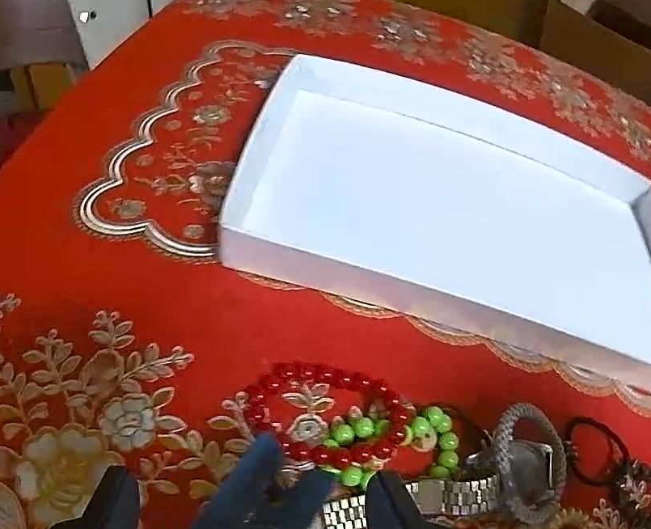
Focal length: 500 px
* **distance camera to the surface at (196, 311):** 25.1 cm.
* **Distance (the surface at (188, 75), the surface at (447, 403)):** 33.3 cm.
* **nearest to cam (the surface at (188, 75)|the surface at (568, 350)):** The surface at (568, 350).
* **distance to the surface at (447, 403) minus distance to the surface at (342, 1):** -33.4 cm.
